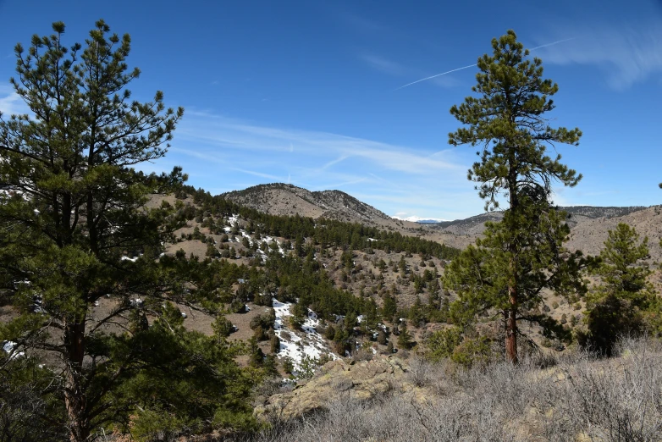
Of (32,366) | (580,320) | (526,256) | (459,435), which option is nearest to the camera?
(459,435)

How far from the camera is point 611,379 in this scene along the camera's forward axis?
432cm

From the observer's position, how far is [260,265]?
54.4 m

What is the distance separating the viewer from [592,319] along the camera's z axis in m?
15.3

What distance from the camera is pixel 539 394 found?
477 cm

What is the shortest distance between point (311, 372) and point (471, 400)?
21.3 meters

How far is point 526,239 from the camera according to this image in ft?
31.3

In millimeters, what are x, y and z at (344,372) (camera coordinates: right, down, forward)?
(525, 5714, 13133)

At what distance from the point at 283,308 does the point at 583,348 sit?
3488 centimetres

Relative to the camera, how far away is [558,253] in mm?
9250

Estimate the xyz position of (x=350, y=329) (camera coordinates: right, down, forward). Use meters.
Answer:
(2.27, 12.40, 39.81)

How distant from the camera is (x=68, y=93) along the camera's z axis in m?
6.79

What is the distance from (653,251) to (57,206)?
6003 cm

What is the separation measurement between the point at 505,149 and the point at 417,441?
8.19 metres

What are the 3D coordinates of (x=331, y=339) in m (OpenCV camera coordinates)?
(0.05, 13.23, 38.84)

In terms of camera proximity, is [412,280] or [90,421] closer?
[90,421]

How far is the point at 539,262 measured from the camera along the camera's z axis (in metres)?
9.27

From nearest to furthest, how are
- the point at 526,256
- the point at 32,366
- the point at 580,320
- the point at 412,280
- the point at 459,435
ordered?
1. the point at 459,435
2. the point at 32,366
3. the point at 526,256
4. the point at 580,320
5. the point at 412,280

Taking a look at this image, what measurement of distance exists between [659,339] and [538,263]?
4417mm

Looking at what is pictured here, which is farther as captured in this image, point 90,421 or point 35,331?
point 90,421

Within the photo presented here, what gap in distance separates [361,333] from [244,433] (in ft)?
116

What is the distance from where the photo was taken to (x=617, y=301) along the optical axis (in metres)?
16.7

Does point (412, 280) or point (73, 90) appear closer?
point (73, 90)
